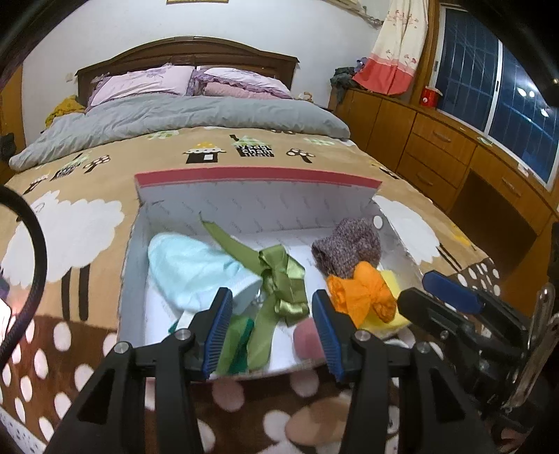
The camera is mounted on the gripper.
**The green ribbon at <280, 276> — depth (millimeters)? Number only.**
180

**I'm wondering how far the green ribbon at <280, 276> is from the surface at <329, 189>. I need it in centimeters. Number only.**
11.8

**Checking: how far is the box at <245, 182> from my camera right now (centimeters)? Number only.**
20.3

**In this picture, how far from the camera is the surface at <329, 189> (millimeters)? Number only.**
232

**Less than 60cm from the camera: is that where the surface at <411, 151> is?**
No

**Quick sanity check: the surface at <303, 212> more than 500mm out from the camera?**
No

